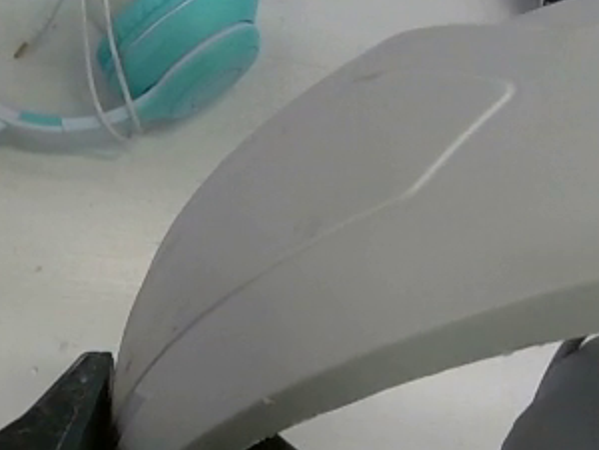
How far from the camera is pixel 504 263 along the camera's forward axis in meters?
0.072

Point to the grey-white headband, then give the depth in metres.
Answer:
(458,239), 0.076 metres

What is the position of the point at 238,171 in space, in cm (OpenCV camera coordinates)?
(-0.8, -0.7, 10.7)

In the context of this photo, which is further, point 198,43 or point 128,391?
point 198,43

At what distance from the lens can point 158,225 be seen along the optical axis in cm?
44.2

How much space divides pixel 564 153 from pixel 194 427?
4.8 centimetres

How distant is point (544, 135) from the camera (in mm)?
78

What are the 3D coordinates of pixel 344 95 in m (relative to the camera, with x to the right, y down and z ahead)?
(0.005, -0.016, 0.101)

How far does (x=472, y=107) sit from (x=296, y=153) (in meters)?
0.024

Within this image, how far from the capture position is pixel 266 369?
82 mm

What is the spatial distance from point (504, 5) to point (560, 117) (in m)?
0.482

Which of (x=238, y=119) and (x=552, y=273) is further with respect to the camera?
(x=238, y=119)

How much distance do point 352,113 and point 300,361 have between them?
0.108ft

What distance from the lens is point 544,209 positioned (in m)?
0.073

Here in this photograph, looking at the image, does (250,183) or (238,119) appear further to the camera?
(238,119)

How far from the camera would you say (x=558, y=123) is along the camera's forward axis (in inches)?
3.06

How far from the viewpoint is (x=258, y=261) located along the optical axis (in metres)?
0.090

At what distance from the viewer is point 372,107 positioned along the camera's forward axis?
9.5 centimetres
